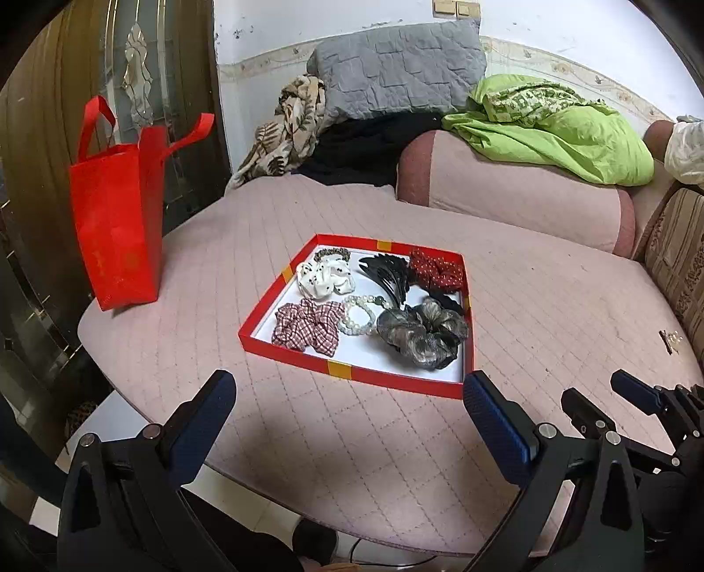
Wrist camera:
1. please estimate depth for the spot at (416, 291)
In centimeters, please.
I'd estimate 39.5cm.
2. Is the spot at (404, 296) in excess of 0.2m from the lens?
Yep.
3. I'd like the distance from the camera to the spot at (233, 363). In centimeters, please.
It's about 29.9cm away.
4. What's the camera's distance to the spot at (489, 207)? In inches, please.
That's 25.5in.
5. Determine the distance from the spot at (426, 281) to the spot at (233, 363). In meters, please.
My estimate is 0.283m.
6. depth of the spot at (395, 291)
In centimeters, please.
I'd say 38.4cm.
